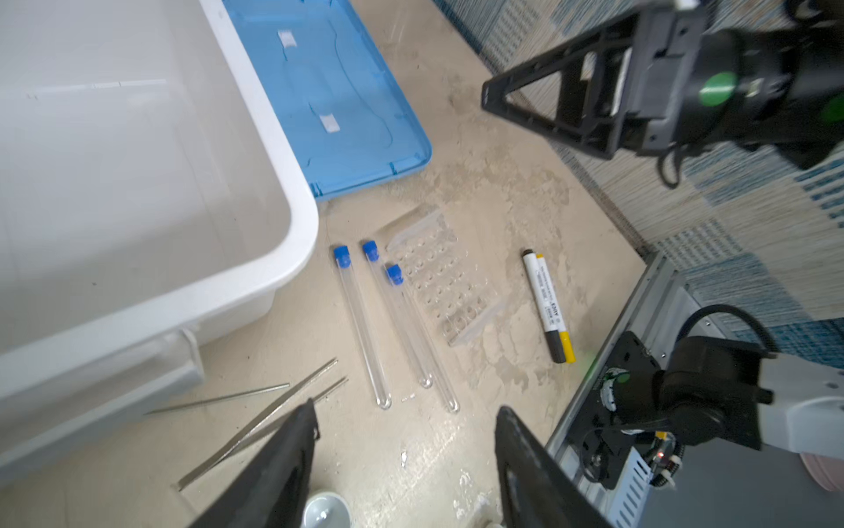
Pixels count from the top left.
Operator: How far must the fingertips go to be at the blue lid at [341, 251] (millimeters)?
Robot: 244
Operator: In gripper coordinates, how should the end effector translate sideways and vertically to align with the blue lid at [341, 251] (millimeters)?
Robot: left 66 / down 54
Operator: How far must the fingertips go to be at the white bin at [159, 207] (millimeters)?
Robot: 312
